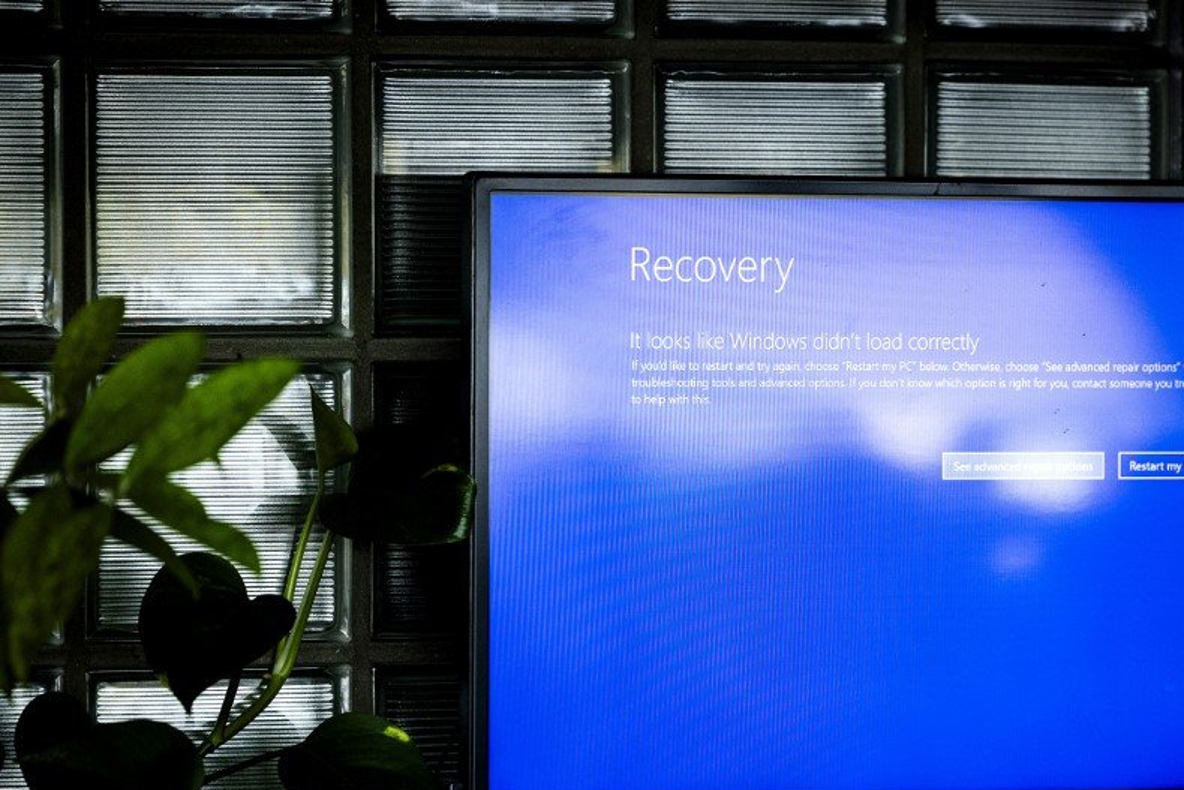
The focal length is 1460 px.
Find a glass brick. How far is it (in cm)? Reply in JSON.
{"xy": [472, 144], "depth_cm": 118.6}
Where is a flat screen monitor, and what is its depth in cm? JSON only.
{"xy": [961, 499], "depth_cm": 110.9}
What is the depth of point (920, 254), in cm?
110.5
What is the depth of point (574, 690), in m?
1.093
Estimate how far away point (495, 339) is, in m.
1.083
